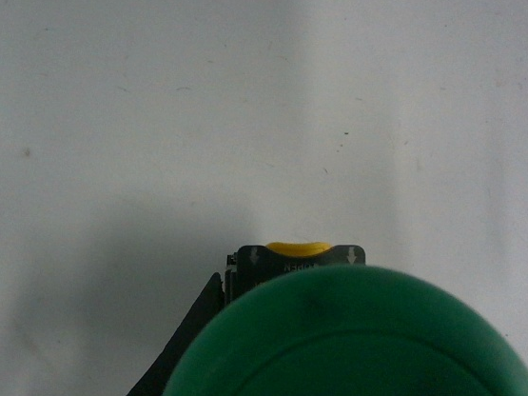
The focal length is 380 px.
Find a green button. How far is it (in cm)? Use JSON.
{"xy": [347, 354], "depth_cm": 5.6}
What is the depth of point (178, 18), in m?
0.12
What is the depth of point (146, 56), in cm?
12.0
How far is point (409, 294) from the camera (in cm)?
6.1
